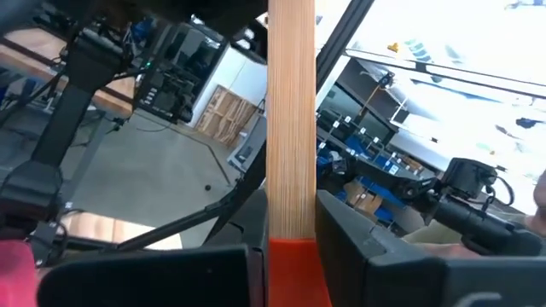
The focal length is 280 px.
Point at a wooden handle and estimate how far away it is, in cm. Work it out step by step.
Location: (291, 182)
Edges: (267, 119), (314, 119)
Apparent size = 314 − 267 = 47 px
True size ≈ 1.6 cm
Distance = focal length × true size / apparent size = 280 × 1.6 / 47 = 9.5 cm
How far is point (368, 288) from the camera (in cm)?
6.3
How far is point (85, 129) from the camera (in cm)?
235.6
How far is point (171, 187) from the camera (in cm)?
284.3
